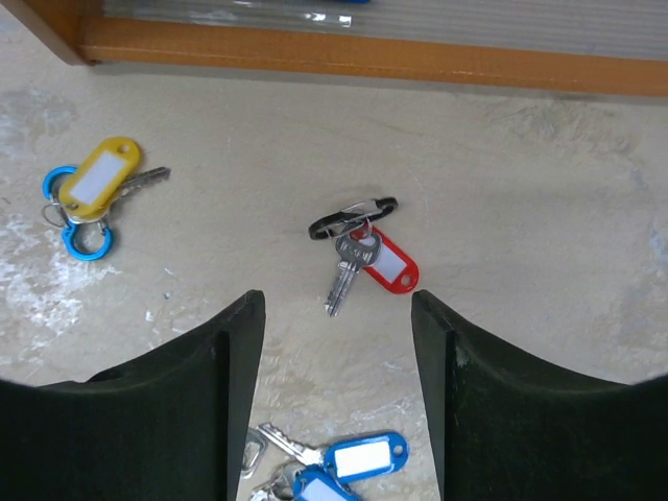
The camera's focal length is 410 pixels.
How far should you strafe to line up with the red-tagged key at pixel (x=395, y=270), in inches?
Right 1.3 inches.

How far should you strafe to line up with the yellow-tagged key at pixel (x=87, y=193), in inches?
Left 5.0 inches.

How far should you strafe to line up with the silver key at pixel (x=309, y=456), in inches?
Left 0.6 inches.

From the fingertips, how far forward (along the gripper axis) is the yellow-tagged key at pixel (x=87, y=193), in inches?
2.8 inches.

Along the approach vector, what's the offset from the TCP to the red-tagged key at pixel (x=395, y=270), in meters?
0.058 meters.

